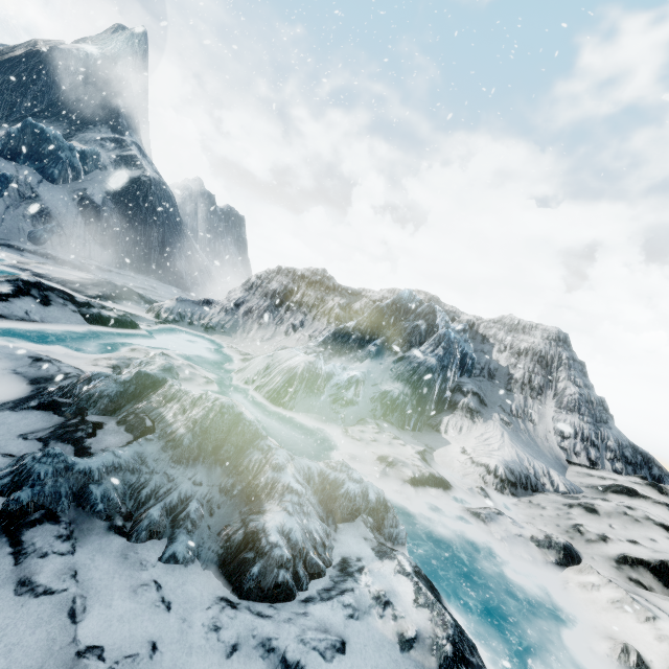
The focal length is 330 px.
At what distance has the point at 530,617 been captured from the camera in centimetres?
466

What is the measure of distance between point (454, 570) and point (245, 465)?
12.2 feet

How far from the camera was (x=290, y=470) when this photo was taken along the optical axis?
4.36m

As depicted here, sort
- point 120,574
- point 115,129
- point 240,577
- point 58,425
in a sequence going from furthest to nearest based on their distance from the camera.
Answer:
point 115,129 → point 58,425 → point 240,577 → point 120,574

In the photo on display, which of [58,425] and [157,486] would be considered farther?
[58,425]

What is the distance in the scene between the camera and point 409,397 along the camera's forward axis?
1149cm

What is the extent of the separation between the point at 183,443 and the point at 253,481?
97 centimetres

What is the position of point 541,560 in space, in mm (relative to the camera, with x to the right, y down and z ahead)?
(3574, 3898, 5762)

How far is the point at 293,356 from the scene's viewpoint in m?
10.8

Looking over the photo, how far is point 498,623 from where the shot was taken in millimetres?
4383

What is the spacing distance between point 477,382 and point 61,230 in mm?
32618

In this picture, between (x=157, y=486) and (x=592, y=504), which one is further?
(x=592, y=504)

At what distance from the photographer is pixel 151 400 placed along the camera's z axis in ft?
15.5

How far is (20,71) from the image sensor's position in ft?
128

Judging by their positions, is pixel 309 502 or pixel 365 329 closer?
pixel 309 502

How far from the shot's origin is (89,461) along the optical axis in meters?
3.40

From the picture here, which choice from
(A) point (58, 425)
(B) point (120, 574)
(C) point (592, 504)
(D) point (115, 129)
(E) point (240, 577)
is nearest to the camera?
(B) point (120, 574)

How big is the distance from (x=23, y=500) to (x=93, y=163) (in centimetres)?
4289

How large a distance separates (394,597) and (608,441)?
40.7 ft

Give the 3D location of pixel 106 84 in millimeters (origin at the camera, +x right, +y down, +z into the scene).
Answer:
(-30300, -33212, 44375)

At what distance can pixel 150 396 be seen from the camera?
4.85 metres

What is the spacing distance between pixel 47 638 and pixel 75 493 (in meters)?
1.21

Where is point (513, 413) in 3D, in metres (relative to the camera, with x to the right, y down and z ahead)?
(6.68, 2.94, 12.47)
